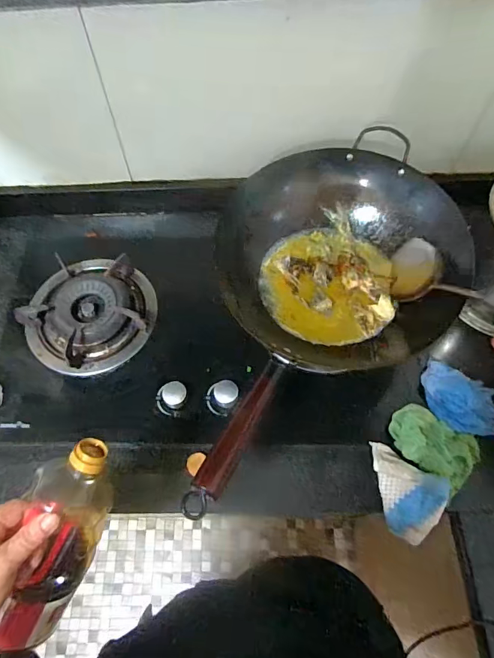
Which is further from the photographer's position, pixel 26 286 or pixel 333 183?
pixel 26 286

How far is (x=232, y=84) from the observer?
65.2cm

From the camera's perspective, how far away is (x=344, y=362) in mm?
634

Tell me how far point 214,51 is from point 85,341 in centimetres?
47.7

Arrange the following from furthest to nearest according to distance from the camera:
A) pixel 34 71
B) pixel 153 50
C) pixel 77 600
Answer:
pixel 77 600 → pixel 34 71 → pixel 153 50

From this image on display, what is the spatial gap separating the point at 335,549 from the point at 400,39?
1251 millimetres

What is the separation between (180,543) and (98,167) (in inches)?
42.46

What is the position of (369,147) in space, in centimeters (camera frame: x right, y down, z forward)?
(18.6, -27.8, 66.1)

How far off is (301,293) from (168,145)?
0.346m

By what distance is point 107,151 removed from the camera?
0.822 metres

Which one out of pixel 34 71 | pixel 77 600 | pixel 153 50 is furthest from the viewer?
pixel 77 600

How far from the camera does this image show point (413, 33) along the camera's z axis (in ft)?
2.067

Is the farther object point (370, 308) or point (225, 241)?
point (225, 241)

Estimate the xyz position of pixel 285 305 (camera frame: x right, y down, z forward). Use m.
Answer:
(0.058, -0.034, 0.639)

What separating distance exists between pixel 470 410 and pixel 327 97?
0.532 metres

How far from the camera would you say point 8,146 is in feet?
2.497

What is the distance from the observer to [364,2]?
1.959 feet

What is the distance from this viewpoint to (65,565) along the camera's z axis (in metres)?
0.405

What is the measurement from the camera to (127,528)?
1.274m

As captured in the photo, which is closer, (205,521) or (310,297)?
(310,297)

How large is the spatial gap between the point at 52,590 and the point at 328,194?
0.659 metres

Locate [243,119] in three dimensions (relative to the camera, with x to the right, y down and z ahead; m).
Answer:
(-0.006, -0.339, 0.689)

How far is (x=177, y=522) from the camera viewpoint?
1.279 meters
